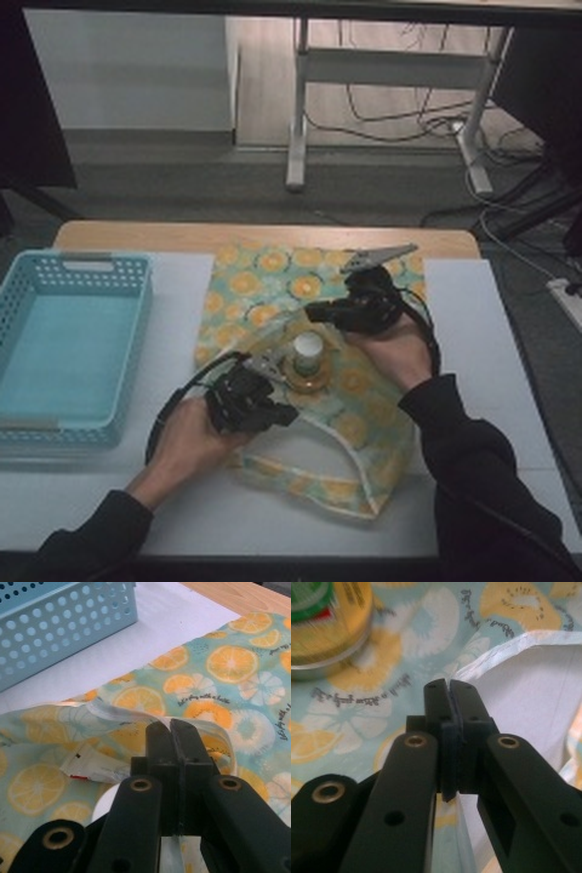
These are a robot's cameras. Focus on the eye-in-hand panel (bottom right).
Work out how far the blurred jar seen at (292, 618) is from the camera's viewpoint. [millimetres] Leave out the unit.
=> 113
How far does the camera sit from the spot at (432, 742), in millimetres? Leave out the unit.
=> 79
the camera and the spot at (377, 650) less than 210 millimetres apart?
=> yes
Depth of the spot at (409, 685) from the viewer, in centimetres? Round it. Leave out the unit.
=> 14
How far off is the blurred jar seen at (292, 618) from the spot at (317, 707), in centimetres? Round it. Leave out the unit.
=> 4
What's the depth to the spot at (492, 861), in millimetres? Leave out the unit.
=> 112
